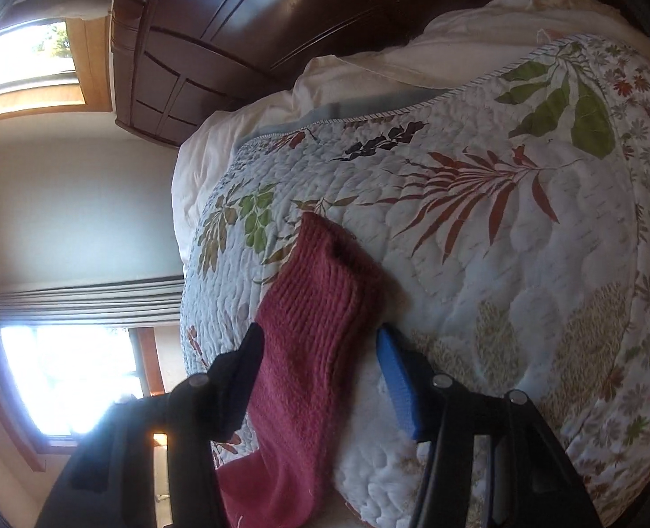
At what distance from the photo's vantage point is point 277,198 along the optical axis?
0.746ft

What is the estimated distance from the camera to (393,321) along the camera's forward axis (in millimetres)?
113

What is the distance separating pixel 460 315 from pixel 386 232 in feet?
0.184

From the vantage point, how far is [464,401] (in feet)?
0.206

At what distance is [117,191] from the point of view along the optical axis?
1.412m

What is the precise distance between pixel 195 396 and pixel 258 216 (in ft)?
0.623

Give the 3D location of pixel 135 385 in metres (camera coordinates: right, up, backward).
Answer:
(-1.697, -1.094, -1.791)

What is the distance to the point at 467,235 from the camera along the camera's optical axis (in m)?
0.099

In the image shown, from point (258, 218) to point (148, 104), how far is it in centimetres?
95.2

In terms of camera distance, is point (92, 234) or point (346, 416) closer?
point (346, 416)

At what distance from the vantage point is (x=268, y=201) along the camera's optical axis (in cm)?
23.5

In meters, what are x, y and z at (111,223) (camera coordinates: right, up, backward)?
(-1.460, 0.278, -1.411)

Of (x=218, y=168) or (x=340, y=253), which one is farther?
(x=218, y=168)

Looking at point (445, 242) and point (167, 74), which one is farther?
point (167, 74)

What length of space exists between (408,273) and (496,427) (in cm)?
7.3

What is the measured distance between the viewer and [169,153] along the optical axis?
5.315 ft

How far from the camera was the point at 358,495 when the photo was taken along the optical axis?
12.8 cm

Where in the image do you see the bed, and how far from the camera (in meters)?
(516,284), 0.078 meters
